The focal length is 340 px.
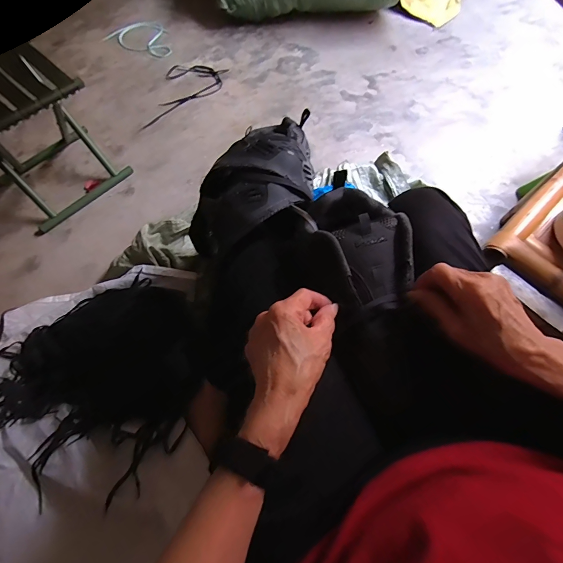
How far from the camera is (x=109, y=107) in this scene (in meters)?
1.18

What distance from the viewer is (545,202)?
0.67m

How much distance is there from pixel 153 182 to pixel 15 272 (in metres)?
0.46

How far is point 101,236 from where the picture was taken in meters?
0.96

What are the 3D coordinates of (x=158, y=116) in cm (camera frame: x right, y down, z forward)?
(-42.9, -57.4, 119.1)

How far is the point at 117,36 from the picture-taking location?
53.29 inches

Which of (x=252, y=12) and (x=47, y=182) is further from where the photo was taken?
(x=252, y=12)

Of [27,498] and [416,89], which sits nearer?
[27,498]

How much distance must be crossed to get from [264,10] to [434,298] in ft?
4.80

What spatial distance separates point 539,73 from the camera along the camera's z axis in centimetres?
132.3

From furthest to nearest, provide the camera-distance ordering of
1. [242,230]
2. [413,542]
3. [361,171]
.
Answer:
[361,171]
[242,230]
[413,542]

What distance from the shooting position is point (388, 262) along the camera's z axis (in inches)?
14.35

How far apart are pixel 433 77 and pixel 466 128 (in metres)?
0.27

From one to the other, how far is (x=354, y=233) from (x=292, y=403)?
0.19 m

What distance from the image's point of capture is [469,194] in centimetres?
101.4

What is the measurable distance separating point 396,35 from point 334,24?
0.819ft

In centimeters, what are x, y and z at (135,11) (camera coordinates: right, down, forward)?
(-61.0, -112.9, 143.2)

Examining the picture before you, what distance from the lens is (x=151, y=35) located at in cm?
135.2

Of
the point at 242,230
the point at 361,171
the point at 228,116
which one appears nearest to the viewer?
the point at 242,230

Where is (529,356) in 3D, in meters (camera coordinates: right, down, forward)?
(0.211, 0.064, 0.291)

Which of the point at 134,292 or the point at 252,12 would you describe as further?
the point at 252,12

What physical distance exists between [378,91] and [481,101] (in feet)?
1.19

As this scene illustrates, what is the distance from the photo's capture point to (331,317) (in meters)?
0.34
